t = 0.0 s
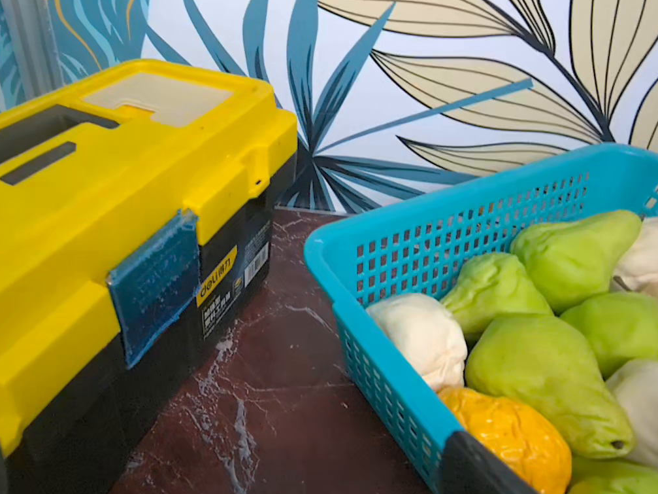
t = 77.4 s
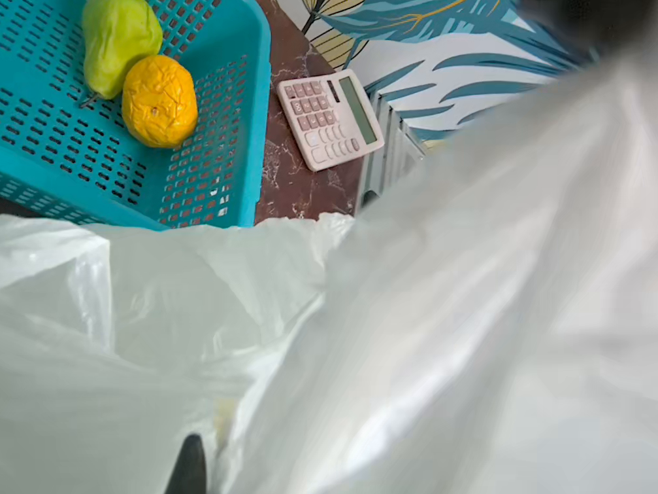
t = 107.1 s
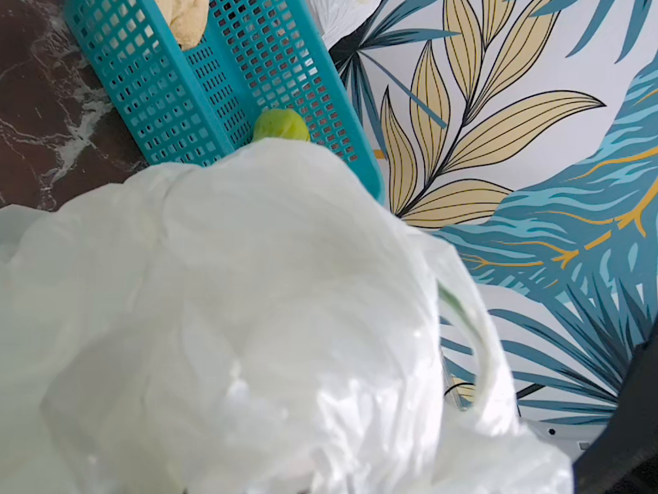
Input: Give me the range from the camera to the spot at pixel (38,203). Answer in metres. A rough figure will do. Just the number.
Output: 0.26
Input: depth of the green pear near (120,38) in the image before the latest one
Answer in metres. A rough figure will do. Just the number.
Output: 0.32
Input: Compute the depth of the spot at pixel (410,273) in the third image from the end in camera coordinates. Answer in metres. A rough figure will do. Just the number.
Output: 0.38
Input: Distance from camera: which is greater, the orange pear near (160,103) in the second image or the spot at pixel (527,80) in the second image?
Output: spot at pixel (527,80) in the second image
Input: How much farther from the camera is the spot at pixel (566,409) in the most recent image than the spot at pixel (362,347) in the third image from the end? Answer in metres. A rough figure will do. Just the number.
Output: 0.62
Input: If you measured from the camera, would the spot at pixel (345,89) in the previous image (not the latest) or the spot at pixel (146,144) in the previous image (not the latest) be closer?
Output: spot at pixel (146,144) in the previous image (not the latest)
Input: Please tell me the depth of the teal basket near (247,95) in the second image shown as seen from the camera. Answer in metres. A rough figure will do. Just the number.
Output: 0.36
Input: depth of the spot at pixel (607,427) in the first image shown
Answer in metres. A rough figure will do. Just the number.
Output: 0.29
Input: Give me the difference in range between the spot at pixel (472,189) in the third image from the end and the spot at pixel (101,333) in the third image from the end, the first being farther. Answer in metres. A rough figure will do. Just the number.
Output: 0.20
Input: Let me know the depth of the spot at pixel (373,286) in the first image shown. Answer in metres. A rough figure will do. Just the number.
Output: 0.36
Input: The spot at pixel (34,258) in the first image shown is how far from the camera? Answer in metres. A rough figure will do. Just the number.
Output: 0.15
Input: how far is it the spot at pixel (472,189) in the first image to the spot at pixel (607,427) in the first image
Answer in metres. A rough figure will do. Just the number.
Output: 0.17
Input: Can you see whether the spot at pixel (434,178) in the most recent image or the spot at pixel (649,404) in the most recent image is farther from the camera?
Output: spot at pixel (434,178) in the most recent image
